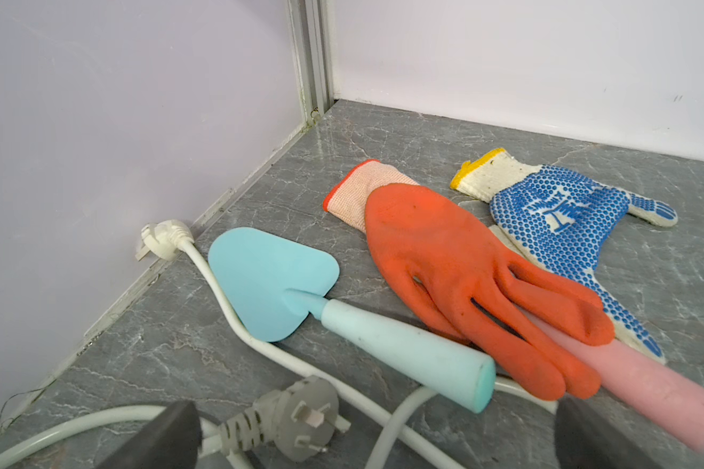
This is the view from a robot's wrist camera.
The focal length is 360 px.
Which way must the camera pan, left or right, for the blue-dotted glove to leave the frame without ever passing the middle?
=> Left.
Taking error as where the robot ended minus where it should be, in image x increasing rightward: if it should be at the grey plug but ended at the blue-dotted glove, is the error negative or positive?
=> Positive.
A curtain is lowered over the photo from its top edge. Which of the light blue trowel or the grey plug gets covered first?
=> The light blue trowel.
Sliding a ruler held flat across the picture from its top edge downward, which of the grey plug or the blue-dotted glove does the ruler reach first?
=> The blue-dotted glove.
